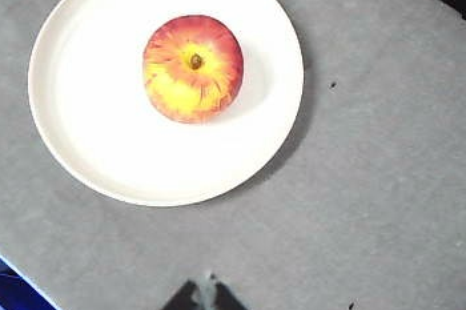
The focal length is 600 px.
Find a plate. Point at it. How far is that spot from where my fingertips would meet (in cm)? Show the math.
Where the fingertips would meet: pixel (209, 293), depth ≈ 13.4 cm
Plate: pixel (107, 135), depth ≈ 44.7 cm
Ahead = object depth − fingertip depth = 44.7 − 13.4 = 31.3 cm
Right of the fingertips ≈ -7.7 cm
Down from the fingertips ≈ -5.8 cm
Total distance = √(ahead² + right² + down²) = √(31.3² + (-7.7)² + (-5.8)²) = 32.8 cm
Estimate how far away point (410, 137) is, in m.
0.442
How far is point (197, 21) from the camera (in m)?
0.403
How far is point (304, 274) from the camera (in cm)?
41.9
